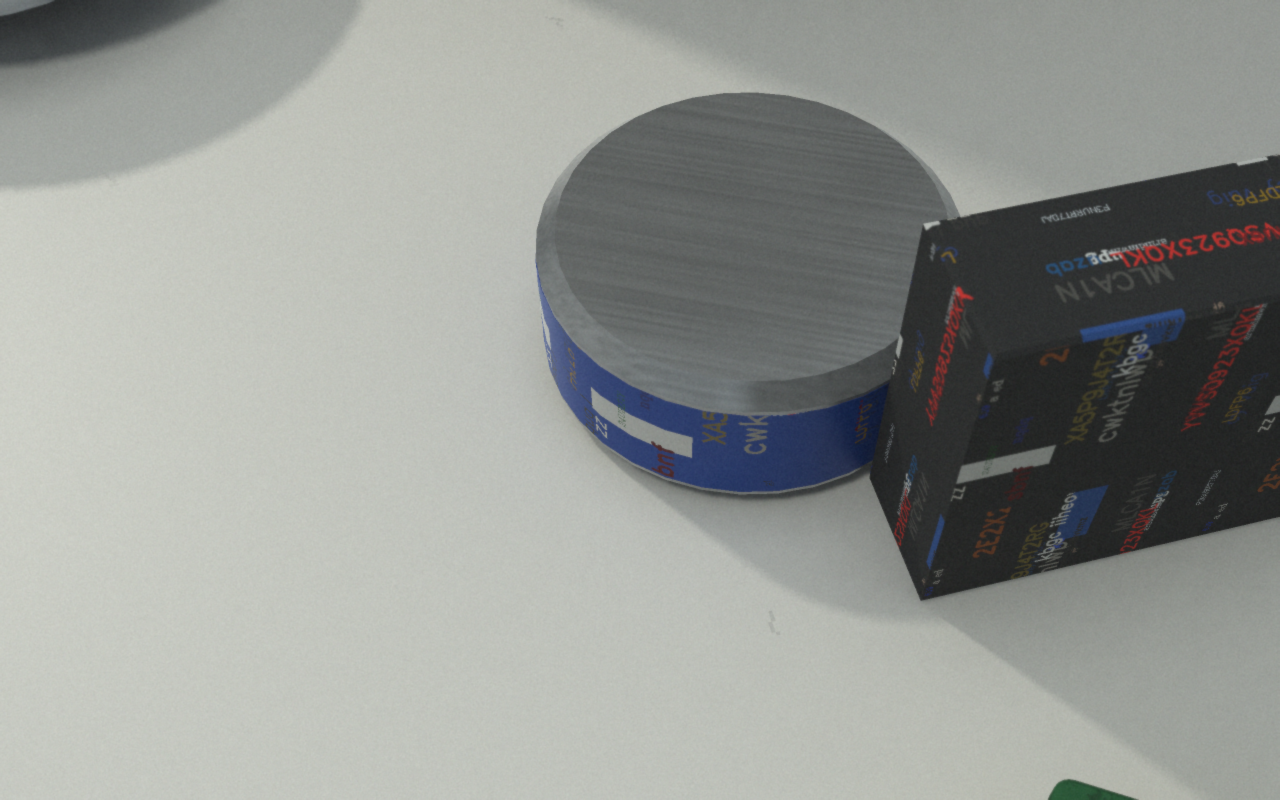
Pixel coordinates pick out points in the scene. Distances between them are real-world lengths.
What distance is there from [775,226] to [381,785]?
0.416 ft

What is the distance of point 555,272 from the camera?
10.55 inches

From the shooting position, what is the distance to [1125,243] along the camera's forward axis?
21.7 centimetres

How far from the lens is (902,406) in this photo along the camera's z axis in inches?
9.81

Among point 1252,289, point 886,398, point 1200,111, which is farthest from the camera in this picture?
point 1200,111

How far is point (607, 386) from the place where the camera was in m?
0.262

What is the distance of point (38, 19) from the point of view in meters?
0.369

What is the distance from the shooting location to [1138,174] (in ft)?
1.081

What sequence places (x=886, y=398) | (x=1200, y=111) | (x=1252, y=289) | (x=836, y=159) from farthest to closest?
1. (x=1200, y=111)
2. (x=836, y=159)
3. (x=886, y=398)
4. (x=1252, y=289)

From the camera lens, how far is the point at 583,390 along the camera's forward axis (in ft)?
0.893

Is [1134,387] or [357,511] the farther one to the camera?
[357,511]

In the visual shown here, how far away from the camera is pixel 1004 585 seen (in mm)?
265

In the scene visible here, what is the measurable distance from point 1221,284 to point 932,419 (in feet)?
0.163

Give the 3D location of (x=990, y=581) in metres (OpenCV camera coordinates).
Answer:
(0.066, 0.034, 0.263)

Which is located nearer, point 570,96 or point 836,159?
point 836,159

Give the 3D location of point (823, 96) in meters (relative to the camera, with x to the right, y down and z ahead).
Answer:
(0.045, -0.075, 0.347)

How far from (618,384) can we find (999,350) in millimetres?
79

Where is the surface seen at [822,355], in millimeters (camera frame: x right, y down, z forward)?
(33, -8, 254)

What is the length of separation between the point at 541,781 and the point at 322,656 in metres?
0.048

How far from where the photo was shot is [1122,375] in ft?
0.709

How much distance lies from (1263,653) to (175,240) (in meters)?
0.244

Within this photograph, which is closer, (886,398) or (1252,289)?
(1252,289)

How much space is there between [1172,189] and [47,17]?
0.951 feet
